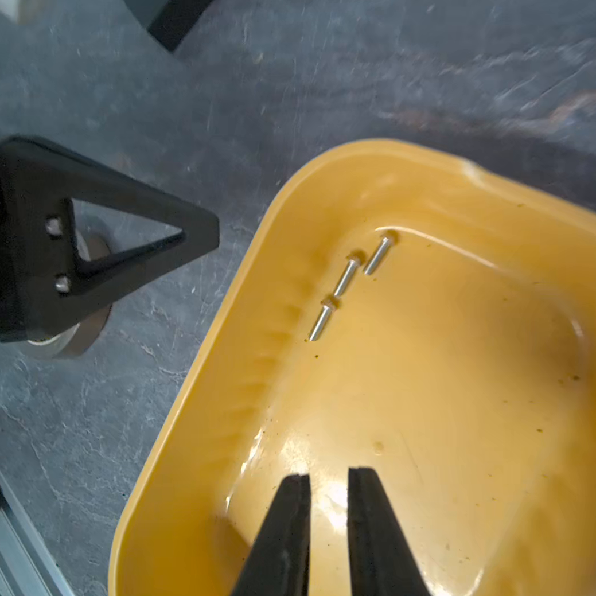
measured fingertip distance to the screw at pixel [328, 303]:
13.0 cm
